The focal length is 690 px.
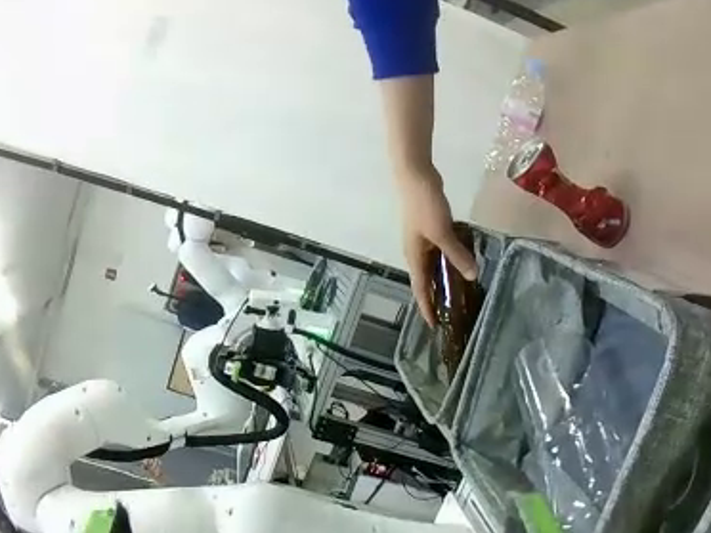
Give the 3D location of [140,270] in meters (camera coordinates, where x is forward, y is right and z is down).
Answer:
(4.838, -1.545, 0.012)

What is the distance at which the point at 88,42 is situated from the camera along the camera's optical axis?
72.58 inches

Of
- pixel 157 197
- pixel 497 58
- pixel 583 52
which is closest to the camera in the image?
pixel 583 52

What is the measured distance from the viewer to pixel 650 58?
27.26 inches

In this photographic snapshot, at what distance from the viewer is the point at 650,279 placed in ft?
1.755

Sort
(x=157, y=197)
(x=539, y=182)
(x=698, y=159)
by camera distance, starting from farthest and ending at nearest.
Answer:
1. (x=157, y=197)
2. (x=539, y=182)
3. (x=698, y=159)

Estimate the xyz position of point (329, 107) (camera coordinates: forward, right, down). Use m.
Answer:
(1.994, -0.071, -0.465)

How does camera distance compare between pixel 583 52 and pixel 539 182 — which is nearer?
pixel 539 182

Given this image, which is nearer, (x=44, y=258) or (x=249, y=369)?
(x=249, y=369)

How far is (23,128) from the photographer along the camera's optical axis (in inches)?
70.76

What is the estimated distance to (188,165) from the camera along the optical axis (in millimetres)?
1904

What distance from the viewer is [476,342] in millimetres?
657

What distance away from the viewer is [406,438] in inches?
96.90

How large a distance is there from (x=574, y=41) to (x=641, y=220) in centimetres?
38.0

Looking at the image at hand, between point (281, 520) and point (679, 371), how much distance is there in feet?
2.127

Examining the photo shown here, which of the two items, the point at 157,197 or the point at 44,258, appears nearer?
the point at 157,197

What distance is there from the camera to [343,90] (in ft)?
6.578

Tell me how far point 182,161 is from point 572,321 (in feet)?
4.962

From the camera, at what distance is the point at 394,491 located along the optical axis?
248.0cm

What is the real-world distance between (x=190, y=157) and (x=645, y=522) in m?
1.702

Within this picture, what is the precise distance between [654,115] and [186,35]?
1565 millimetres

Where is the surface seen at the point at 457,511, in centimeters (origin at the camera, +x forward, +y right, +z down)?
(106.9, 17.1, 39.3)

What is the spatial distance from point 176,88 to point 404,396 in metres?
1.341
